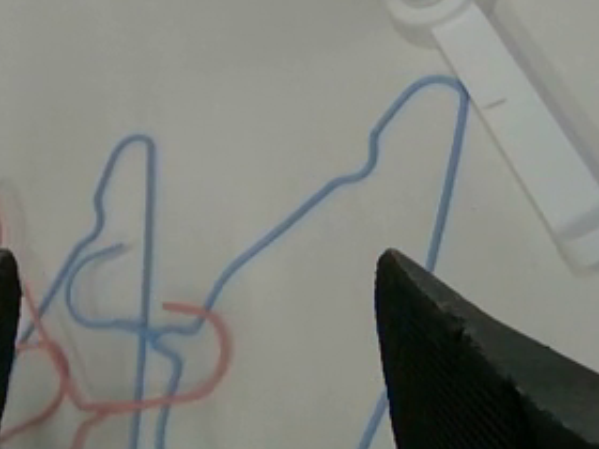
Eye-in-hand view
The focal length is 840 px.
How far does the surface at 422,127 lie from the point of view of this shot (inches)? About 19 inches.
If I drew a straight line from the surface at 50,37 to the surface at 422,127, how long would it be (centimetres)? About 35 centimetres.
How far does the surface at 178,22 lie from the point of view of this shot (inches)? About 24 inches.
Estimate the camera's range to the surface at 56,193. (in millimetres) About 603 millimetres.
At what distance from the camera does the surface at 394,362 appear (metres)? About 0.14 metres.
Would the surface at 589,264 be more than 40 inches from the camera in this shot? Nope.
